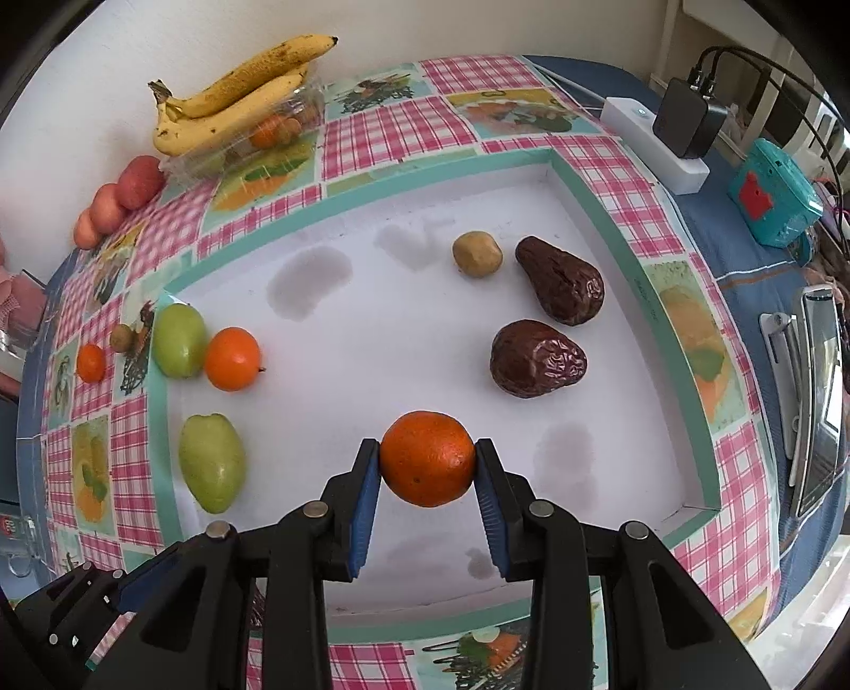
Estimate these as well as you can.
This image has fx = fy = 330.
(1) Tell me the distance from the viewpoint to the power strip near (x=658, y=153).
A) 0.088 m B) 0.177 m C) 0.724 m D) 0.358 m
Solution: B
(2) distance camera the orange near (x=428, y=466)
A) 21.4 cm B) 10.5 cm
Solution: B
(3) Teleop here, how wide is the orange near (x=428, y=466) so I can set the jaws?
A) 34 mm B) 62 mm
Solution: A
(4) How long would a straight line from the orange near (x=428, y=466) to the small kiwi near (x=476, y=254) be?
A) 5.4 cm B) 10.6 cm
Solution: B
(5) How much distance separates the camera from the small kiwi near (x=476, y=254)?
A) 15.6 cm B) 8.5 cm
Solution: A
